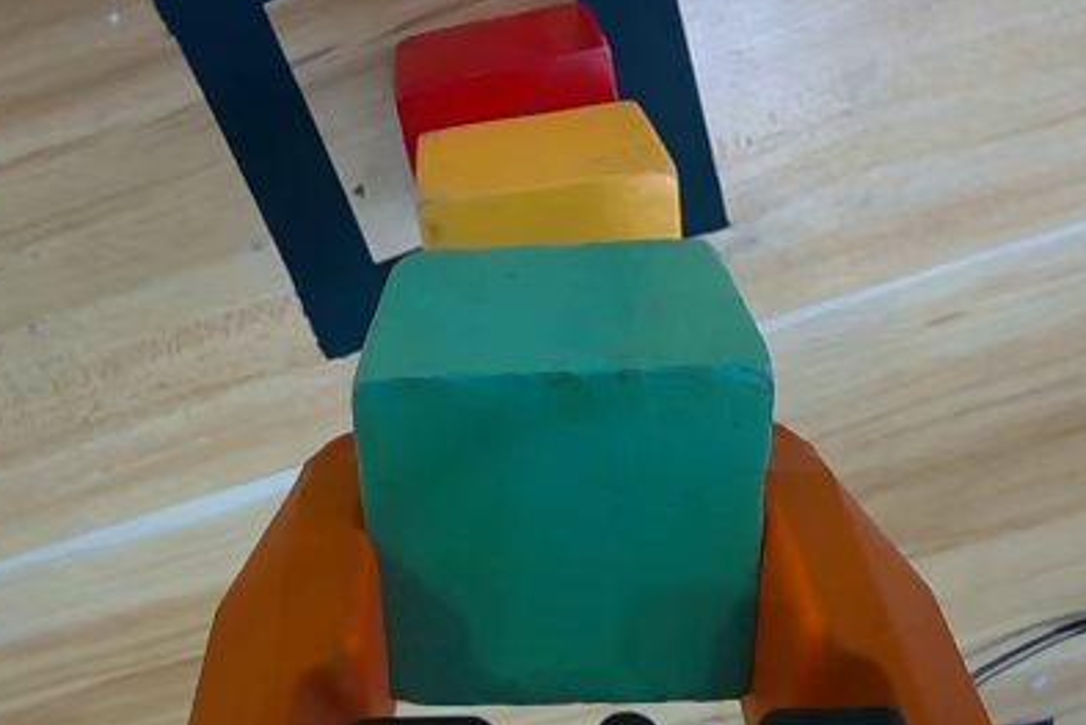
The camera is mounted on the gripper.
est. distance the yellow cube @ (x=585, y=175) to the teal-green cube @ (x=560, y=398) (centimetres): 6.6
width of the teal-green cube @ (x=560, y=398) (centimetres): 4.3
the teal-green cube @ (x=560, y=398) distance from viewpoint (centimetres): 11.1
